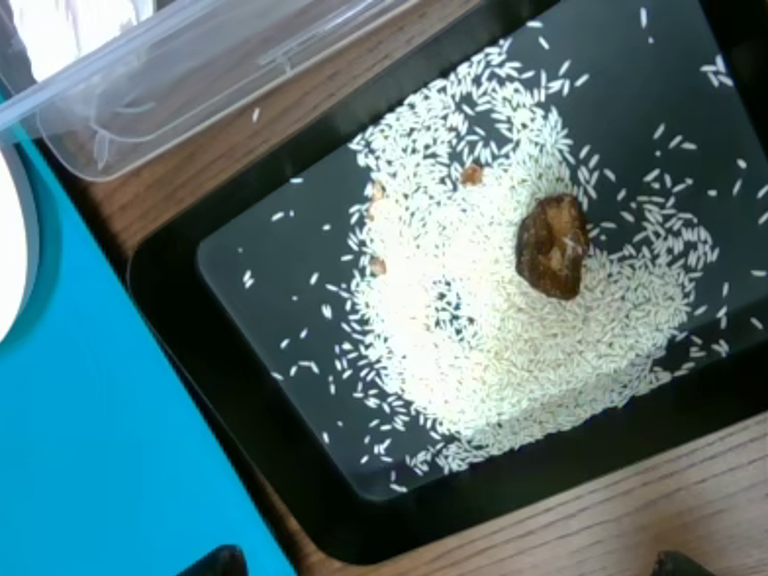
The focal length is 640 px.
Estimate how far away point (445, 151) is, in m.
0.272
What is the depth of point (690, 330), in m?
0.284
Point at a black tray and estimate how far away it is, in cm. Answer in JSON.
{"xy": [365, 522], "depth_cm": 34.1}
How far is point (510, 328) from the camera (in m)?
0.297
